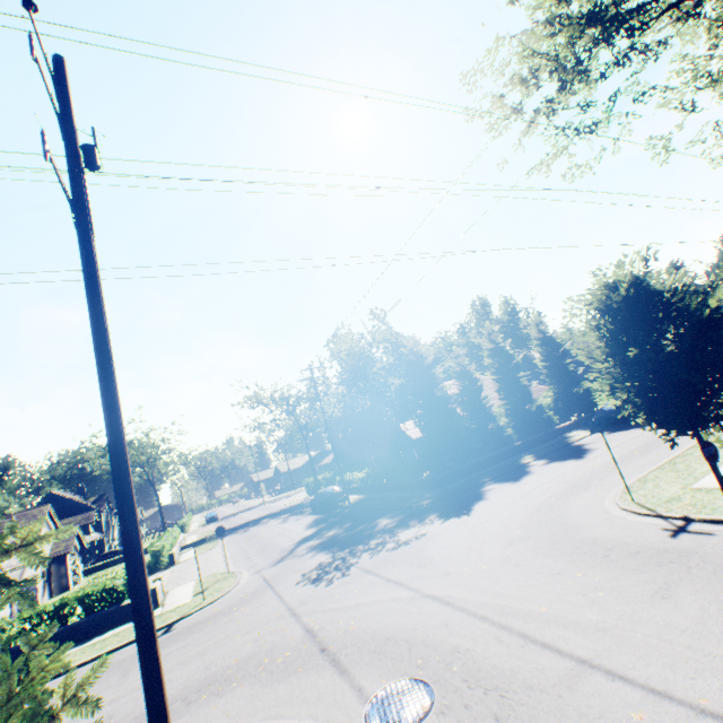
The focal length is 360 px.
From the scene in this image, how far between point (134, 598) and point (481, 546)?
975cm

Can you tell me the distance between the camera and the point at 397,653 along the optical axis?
6.98 meters

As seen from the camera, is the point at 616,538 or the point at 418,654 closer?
the point at 418,654

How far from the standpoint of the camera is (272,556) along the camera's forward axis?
63.2ft

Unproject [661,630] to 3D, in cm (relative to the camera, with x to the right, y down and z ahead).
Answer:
(450, 404, 542)

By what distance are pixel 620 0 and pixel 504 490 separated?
722 inches

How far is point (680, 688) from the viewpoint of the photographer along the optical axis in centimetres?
441

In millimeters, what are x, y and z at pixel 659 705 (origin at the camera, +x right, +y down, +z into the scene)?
(3529, 4078, 4285)

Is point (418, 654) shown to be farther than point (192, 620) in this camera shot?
No

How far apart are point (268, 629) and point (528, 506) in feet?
31.8

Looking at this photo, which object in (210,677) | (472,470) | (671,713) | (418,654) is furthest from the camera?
(472,470)

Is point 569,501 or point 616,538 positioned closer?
point 616,538

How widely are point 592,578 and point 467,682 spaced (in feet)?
11.7

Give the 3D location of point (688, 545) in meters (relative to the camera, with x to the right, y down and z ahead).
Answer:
(6.81, 3.82, 7.53)

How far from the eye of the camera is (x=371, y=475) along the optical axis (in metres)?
32.2

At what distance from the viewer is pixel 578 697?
475cm

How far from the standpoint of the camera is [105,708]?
336 inches

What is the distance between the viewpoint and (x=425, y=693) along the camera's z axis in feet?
18.7

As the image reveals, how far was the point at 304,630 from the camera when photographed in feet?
30.2

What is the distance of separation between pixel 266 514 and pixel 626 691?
44.0m

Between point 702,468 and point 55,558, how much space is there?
4583 cm

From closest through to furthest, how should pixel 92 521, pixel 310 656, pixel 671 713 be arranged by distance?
pixel 671 713, pixel 310 656, pixel 92 521

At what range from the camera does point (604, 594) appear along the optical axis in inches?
265
